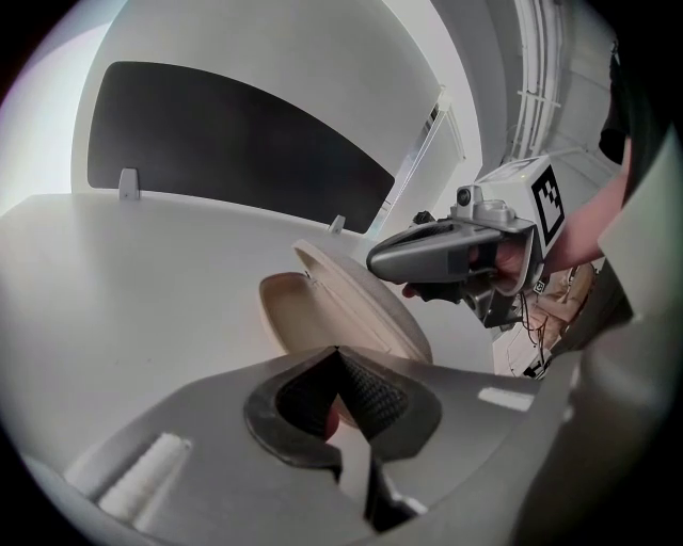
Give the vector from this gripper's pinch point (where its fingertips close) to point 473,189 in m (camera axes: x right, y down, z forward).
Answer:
(0.115, -0.129, 0.005)

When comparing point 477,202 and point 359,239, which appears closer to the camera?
point 477,202

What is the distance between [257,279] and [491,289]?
250 millimetres

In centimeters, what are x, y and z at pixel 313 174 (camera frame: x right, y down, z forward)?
(-6.9, -23.6, 35.9)

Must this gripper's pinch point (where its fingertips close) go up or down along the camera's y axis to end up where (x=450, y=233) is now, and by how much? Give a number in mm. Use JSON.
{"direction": "up", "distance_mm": 83}

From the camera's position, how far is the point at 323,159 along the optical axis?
345 millimetres

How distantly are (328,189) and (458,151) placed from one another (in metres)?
1.541

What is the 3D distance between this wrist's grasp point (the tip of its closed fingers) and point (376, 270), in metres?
0.059

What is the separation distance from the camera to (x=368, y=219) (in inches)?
22.64

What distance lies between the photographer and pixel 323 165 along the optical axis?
1.170 feet

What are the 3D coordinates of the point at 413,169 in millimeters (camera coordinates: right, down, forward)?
(466, -654, 888)

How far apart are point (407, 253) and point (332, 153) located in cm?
36.9

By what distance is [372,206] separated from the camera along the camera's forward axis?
0.543m

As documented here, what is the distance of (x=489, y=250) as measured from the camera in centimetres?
9.3

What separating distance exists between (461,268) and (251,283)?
20.8 cm

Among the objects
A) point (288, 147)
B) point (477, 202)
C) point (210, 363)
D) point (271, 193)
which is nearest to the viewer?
point (210, 363)

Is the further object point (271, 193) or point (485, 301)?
point (271, 193)

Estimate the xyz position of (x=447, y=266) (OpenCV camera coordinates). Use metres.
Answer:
(0.075, -0.003, 0.102)

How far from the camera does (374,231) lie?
1102mm

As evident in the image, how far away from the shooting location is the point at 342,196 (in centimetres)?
44.9

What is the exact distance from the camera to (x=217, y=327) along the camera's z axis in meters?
0.116

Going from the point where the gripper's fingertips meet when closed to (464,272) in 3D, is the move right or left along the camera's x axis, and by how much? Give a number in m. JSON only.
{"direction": "right", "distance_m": 0.081}

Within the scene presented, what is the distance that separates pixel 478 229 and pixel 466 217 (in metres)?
0.037

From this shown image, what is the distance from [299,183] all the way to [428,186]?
1.195 metres

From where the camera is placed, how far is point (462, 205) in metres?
0.130

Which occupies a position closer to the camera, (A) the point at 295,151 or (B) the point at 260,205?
(A) the point at 295,151

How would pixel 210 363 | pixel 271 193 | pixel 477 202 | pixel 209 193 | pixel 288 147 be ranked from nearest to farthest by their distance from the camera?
pixel 210 363
pixel 477 202
pixel 209 193
pixel 288 147
pixel 271 193
